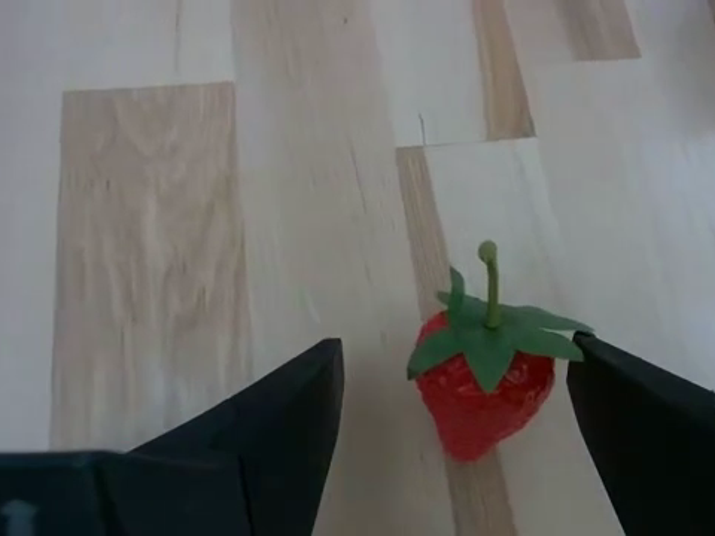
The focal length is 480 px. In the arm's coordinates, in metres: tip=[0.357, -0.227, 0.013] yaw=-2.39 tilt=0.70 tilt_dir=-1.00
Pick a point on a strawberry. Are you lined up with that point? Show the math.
Strawberry: at (486, 372)
Spot straight below the gripper: (452, 357)
Offset right in the image ≈ 0.002 m
Offset up in the image ≈ -0.006 m
Image right, in the arm's axes = (cos(yaw), sin(yaw)) = (cos(-2.39), sin(-2.39)) = (-0.731, -0.683)
Image up, in the arm's axes = (-sin(yaw), cos(yaw)) = (0.683, -0.731)
Move = offset right * image right + offset up * image up = 0.002 * (-0.731, -0.683) + (-0.006) * (0.683, -0.731) = (-0.006, 0.003) m
New position = tip + move = (0.357, -0.227) + (-0.006, 0.003) = (0.351, -0.224) m
Length of the move = sqrt((-0.006)^2 + 0.003^2) = 0.007 m
Lined up (within 0.02 m)? 0.007 < 0.02, so yes
